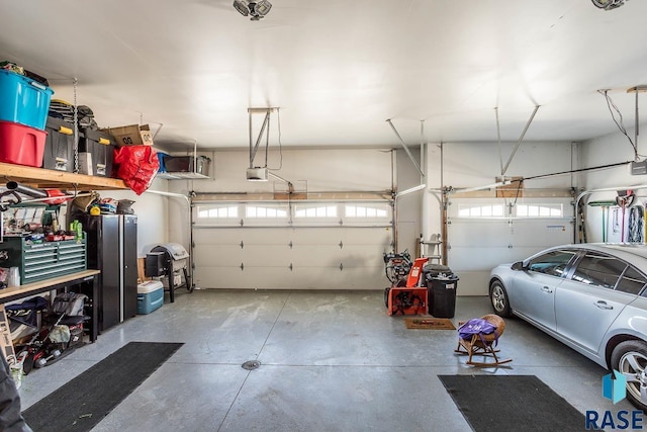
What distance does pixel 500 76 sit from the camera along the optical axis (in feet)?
9.72

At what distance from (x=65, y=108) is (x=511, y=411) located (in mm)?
5208

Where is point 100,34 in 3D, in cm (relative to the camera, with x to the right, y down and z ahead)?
(-174, -141, 224)

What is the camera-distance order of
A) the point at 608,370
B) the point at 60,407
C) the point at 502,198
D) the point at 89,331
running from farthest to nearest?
the point at 502,198
the point at 89,331
the point at 608,370
the point at 60,407

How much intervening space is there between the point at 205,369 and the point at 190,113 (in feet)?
10.9

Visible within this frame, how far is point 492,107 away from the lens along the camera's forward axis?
3.88m

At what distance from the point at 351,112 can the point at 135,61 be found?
257cm

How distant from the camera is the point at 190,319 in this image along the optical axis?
4688 millimetres

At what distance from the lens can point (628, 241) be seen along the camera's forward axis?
4664mm

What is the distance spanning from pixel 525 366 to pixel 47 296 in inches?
238

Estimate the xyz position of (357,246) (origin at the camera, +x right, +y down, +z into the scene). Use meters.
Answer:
(0.76, 0.68, 6.44)

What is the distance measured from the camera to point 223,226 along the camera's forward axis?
664cm

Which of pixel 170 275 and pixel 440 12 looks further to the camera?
pixel 170 275

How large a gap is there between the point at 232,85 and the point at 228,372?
3.10 m

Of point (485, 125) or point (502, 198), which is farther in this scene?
point (502, 198)

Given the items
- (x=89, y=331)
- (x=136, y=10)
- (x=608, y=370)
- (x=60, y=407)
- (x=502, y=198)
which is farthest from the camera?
(x=502, y=198)

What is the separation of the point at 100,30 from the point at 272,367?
3.42 m

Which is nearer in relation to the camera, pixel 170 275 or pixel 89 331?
pixel 89 331

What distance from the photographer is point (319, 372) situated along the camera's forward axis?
10.0 ft

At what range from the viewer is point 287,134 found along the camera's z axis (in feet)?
17.1

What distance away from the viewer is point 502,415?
2.40 metres

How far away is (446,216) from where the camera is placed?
593 cm

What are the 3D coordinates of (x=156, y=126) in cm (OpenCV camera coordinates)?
(-273, -145, 468)
